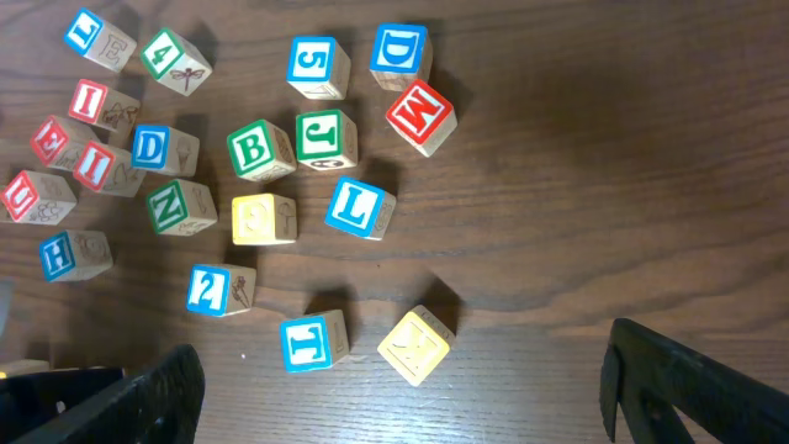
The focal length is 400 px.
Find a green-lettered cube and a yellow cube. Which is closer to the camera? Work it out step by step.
Green-lettered cube: at (327, 149), depth ≈ 24.3 cm
Yellow cube: at (414, 347), depth ≈ 21.9 cm
Comparison: 21.9 < 24.3
Answer: yellow cube
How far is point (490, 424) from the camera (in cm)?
23.4
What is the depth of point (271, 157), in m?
0.252
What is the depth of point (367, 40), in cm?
27.7
